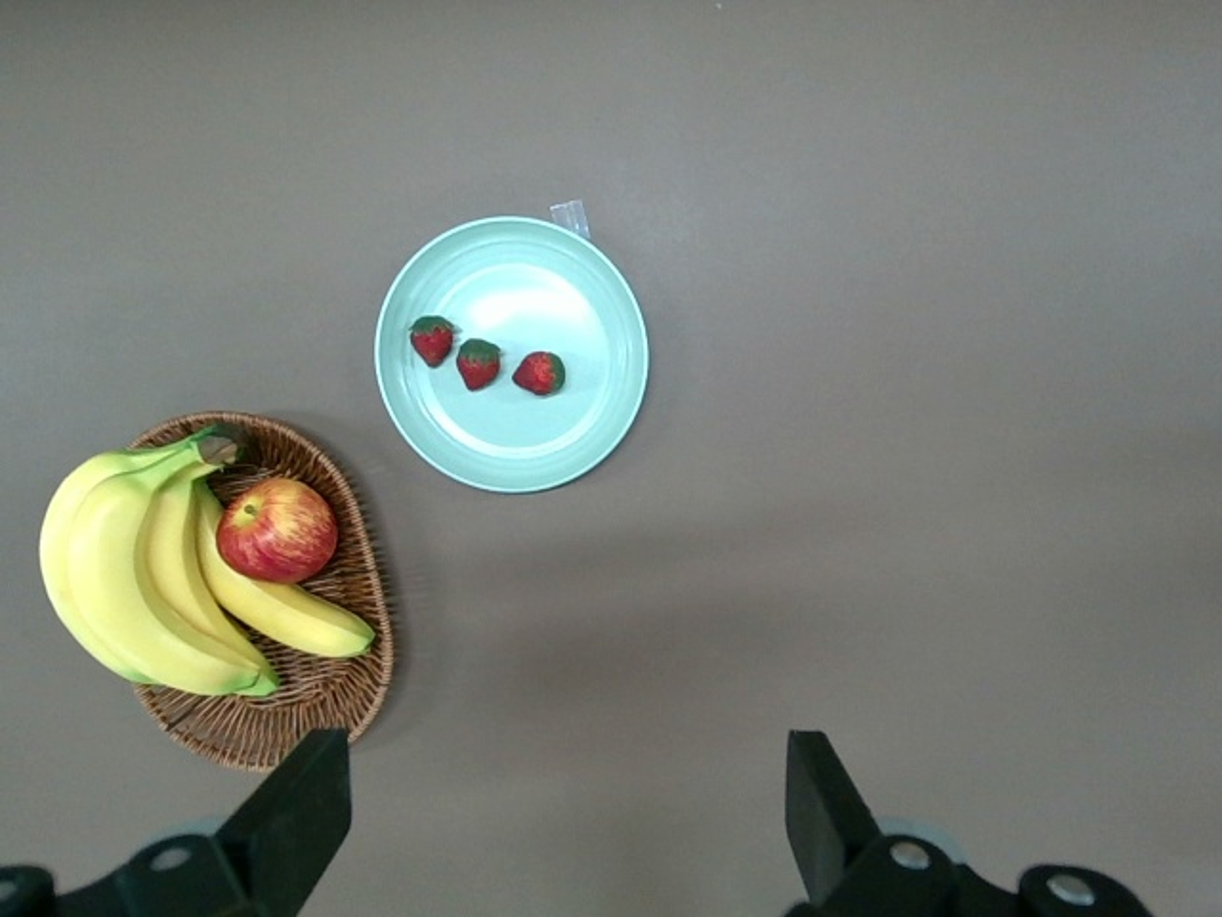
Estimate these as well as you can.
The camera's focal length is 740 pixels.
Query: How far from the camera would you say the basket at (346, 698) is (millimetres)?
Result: 575 mm
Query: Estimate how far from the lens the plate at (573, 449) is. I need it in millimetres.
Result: 558 mm
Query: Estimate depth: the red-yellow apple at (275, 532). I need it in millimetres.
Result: 506 mm
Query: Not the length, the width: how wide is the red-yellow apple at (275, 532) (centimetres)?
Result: 7.4 cm
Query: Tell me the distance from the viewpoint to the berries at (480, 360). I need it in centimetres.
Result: 53.3 cm
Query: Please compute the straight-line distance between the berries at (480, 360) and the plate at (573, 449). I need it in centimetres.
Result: 9.5 cm
